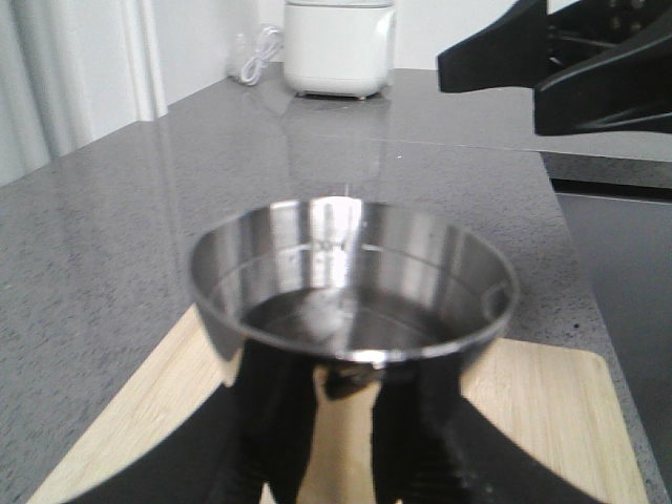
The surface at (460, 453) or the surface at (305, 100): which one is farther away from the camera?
The surface at (305, 100)
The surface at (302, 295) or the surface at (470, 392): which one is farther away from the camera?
The surface at (470, 392)
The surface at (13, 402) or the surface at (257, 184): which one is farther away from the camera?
The surface at (257, 184)
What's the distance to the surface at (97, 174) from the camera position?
64.2 centimetres
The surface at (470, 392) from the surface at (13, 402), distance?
27.2 centimetres
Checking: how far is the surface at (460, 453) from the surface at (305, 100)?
97.6 centimetres
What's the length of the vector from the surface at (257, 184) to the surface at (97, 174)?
20.0 centimetres
